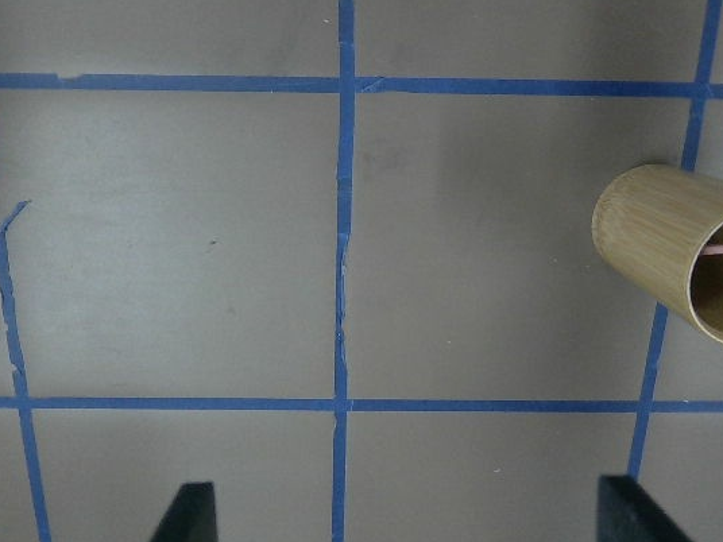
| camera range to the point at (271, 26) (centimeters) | 39.7 |
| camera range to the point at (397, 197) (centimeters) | 43.4 |
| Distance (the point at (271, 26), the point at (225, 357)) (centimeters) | 23.8 |
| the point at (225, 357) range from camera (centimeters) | 47.0 |
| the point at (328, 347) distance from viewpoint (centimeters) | 46.9 |
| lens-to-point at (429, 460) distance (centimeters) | 50.1 |
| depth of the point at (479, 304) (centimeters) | 45.9 |
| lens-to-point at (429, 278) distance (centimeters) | 45.3 |
